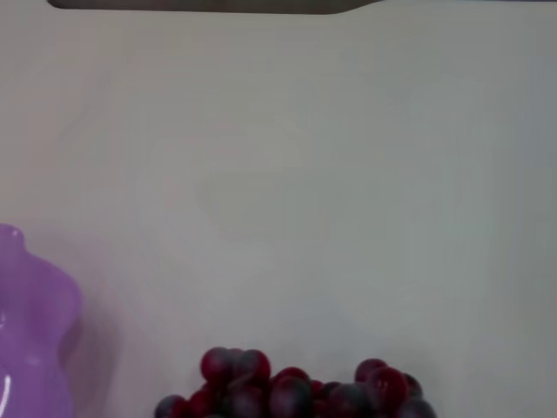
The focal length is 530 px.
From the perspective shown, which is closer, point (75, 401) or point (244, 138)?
point (75, 401)

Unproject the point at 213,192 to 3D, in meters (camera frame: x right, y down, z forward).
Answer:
(-0.054, -0.014, 0.399)

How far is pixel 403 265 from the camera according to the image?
1.090 feet

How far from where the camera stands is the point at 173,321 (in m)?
0.335

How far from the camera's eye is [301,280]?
337 millimetres

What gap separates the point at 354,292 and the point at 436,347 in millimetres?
57

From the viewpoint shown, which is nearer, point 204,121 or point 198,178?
point 198,178

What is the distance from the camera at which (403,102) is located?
424 millimetres

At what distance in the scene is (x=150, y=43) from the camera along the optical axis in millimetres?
539

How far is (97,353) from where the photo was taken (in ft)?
1.084

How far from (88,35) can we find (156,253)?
319 mm

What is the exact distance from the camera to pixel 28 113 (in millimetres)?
503

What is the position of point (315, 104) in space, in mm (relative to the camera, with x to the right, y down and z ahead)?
(26, -88, 440)

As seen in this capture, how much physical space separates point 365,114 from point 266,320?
191mm

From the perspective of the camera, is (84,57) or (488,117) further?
(84,57)

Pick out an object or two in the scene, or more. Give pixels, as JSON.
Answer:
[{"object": "grapes", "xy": [287, 393]}]

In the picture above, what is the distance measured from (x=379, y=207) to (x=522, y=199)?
0.300 ft

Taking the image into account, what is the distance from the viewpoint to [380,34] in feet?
1.586
